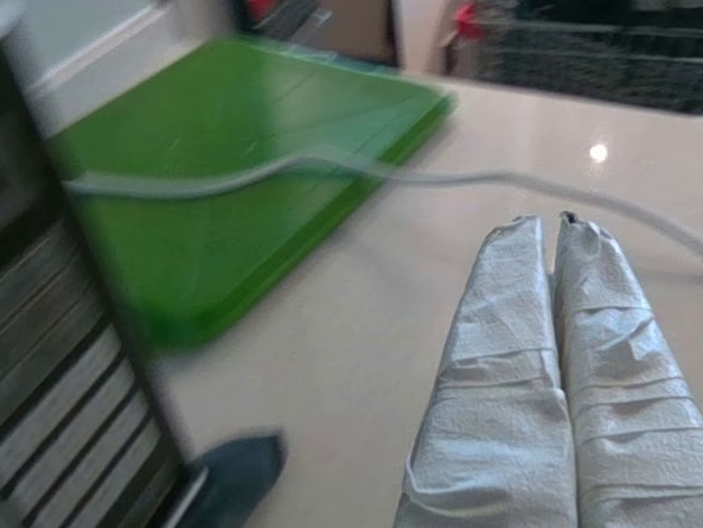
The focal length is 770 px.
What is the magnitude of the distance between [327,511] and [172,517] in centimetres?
10.3

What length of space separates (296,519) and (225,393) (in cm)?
12.2

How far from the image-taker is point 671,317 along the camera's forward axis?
541 millimetres

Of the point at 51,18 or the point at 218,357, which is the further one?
the point at 51,18

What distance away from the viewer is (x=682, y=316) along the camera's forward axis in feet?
1.77

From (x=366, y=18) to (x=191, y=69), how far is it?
1181 mm

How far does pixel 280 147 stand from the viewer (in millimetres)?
754

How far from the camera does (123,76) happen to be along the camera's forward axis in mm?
838

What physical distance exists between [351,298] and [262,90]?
1.076ft

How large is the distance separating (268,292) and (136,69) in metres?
0.36

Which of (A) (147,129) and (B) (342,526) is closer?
(B) (342,526)

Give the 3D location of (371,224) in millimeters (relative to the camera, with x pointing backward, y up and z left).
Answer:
(-676, 34, -20)

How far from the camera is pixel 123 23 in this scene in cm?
82.8

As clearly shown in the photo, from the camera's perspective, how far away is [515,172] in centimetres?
70.4

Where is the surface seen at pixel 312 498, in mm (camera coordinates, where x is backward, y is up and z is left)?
(-459, -140, 22)

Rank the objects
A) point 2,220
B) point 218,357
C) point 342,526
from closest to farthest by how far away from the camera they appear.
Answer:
1. point 2,220
2. point 342,526
3. point 218,357

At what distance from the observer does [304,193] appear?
694 mm

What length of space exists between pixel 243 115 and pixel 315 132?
0.09m

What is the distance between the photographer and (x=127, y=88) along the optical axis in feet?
2.77

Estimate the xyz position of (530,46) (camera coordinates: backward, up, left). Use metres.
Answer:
(-1.316, 0.382, -0.316)

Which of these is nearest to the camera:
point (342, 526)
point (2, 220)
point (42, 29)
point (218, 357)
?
point (2, 220)

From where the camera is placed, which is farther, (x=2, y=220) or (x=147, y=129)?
(x=147, y=129)

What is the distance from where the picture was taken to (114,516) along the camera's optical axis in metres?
0.34
